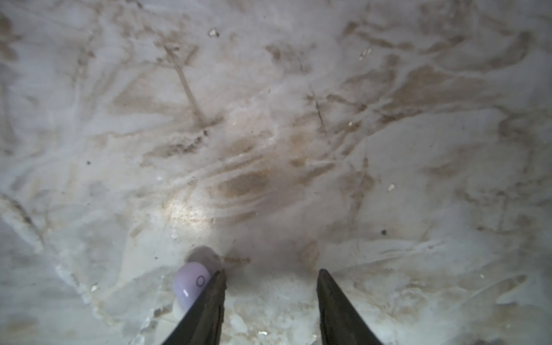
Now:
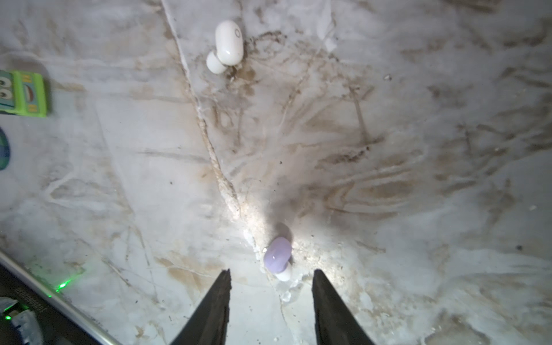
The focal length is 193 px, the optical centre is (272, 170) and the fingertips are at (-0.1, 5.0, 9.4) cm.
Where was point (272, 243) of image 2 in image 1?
[102, 277]
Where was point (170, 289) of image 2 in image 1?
out of view
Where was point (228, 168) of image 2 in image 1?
[5, 180]
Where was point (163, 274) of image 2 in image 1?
out of view
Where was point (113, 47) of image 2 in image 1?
out of view
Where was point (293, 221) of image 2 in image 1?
[126, 243]
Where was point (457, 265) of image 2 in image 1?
[328, 262]
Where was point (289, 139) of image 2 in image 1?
[94, 128]
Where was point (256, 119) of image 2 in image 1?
[32, 99]
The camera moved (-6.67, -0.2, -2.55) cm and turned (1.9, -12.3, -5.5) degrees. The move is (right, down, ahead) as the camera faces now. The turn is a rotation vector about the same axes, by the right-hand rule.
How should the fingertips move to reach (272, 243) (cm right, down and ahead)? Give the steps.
In image 1: (102, 277)
Lens distortion: small
With the camera's turn undone = (102, 277) rotated by (-1.9, 12.3, 5.5) degrees = (155, 256)
Parallax in x = 155 - 272 = -117 px
Pixels from centre = 155 - 272 = -117 px
Depth = (focal length * move right - pixels from centre * move ahead) / parallax = (193 * (-6.67) - (-117) * (-2.55)) / (-117) = (-1287.31 - 298.35) / (-117) = -1585.66 / (-117) = 13.6 cm
Right of the camera ≈ 0.0 cm
Down from the camera ≈ 4.8 cm
Offset = (right, down, depth) - fingertips = (0.0, 4.8, 13.6) - (-0.1, 5.0, 9.4) = (0.1, -0.2, 4.2) cm
Between the fingers? no
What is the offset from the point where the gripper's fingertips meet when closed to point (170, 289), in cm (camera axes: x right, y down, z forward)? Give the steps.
In image 1: out of view, so can't triangulate
Depth by eye ≈ 15.7 cm
Right of the camera ≈ -8.3 cm
Down from the camera ≈ 9.1 cm
Offset = (right, down, depth) - fingertips = (-8.3, 9.1, 15.7) - (-0.1, 5.0, 9.4) = (-8.2, 4.1, 6.3) cm
Between the fingers? no
